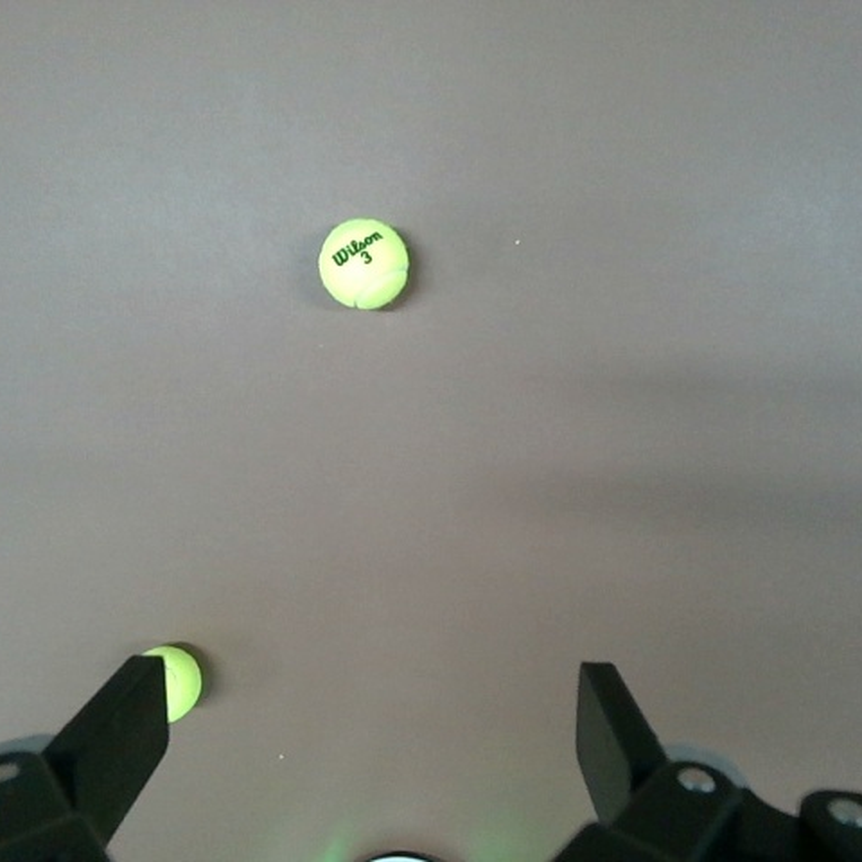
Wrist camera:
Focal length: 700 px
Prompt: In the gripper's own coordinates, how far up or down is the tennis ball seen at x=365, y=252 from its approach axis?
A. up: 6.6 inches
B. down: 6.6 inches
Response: A. up: 6.6 inches

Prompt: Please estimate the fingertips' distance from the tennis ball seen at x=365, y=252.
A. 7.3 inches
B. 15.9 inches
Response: B. 15.9 inches

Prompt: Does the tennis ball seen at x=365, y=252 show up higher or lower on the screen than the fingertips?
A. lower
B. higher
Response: B. higher

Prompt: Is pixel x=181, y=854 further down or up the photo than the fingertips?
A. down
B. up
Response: A. down

